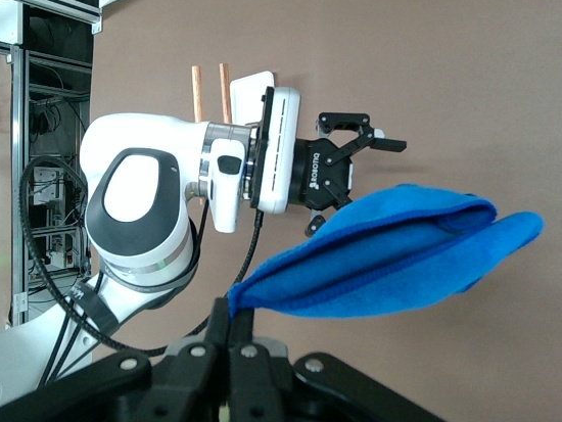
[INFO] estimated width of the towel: 0.058 metres
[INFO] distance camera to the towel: 0.188 metres
